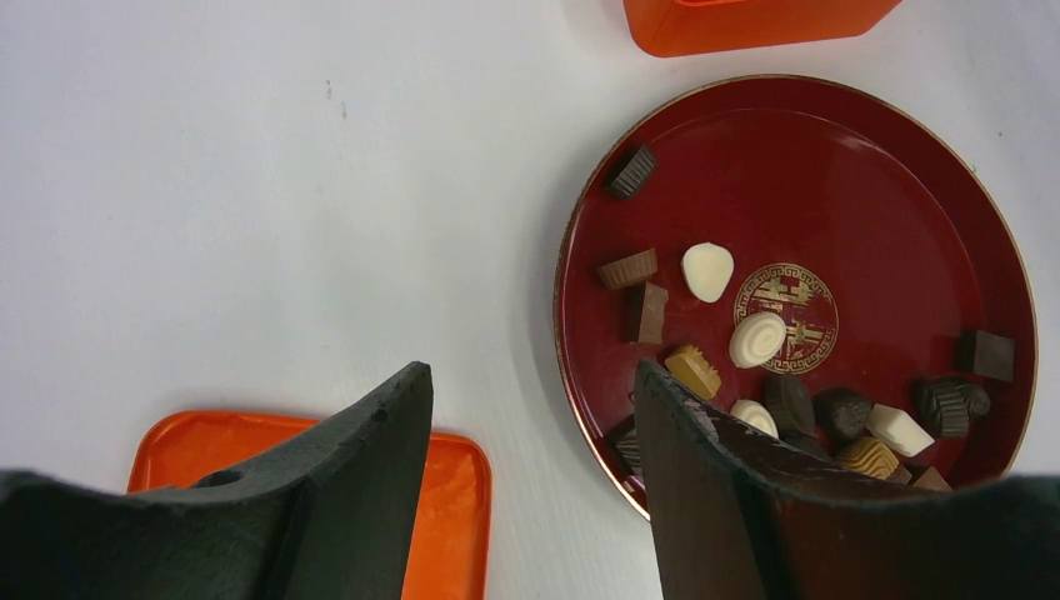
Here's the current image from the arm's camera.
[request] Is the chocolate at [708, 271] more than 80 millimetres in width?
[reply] No
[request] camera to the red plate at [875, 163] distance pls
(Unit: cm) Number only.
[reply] 36.2
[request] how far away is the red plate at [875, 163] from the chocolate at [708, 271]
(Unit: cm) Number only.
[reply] 15.6
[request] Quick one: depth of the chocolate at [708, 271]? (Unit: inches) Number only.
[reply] 12.5
